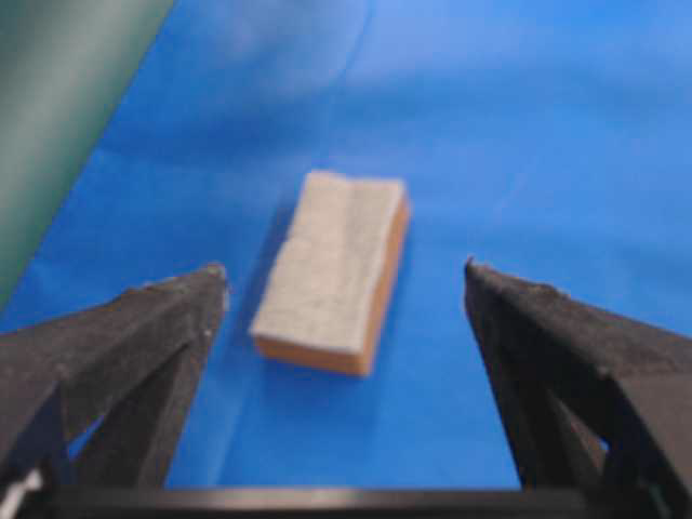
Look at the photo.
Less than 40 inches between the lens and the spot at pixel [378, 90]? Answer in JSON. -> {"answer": true}
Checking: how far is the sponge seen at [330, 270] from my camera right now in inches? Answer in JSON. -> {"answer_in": 14.0}
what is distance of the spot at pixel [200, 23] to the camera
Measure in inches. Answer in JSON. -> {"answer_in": 20.9}
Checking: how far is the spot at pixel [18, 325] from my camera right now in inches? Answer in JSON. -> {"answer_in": 15.7}
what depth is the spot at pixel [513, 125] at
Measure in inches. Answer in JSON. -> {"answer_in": 17.2}
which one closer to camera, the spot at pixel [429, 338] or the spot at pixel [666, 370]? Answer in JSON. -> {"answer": "spot at pixel [666, 370]"}
